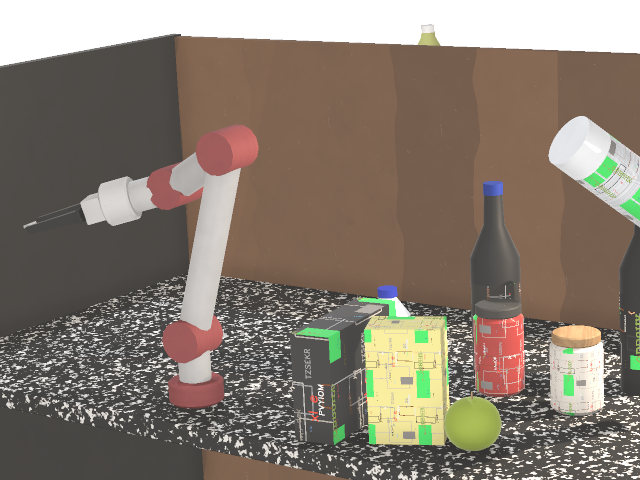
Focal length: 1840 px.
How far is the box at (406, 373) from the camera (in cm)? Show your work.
Actual span ≈ 17.6 cm
Opposite edges: (406, 316), (406, 444)
Span in the image = 444 - 316 = 128 px
Distance = focal length × actual span / span in the image = 1840 × 17.6 / 128 = 253.0 cm
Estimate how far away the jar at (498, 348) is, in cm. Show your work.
Actual span ≈ 14.5 cm
Opposite edges: (497, 298), (500, 396)
Span in the image = √((500 - 497)² + (396 - 298)²) = 98 px
Distance = focal length × actual span / span in the image = 1840 × 14.5 / 98 = 272.2 cm
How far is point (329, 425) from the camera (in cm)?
254.2
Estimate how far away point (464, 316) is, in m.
3.162
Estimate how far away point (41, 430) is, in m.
3.277
